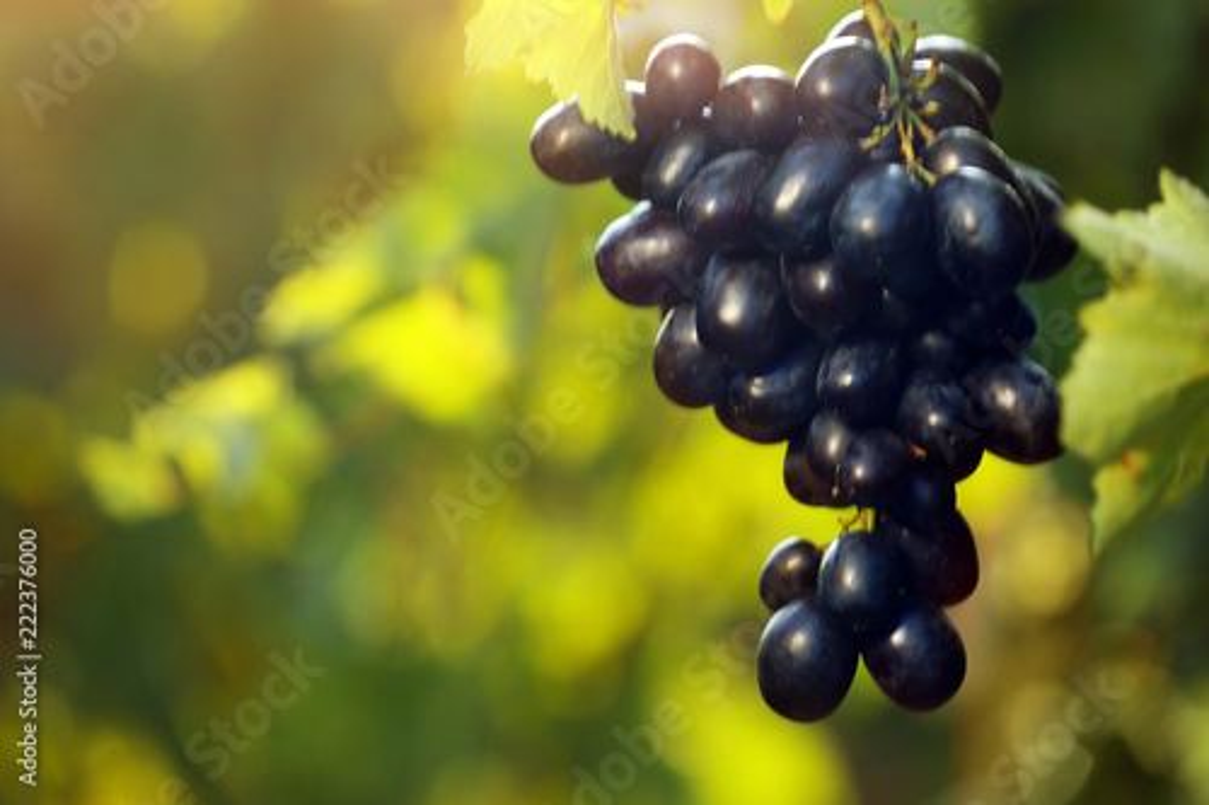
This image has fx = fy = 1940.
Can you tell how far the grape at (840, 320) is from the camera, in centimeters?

37.3 centimeters

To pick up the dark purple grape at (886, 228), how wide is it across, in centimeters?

1.9 centimeters

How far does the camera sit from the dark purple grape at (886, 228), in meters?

0.354 meters

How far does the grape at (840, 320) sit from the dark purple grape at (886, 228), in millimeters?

26 millimeters

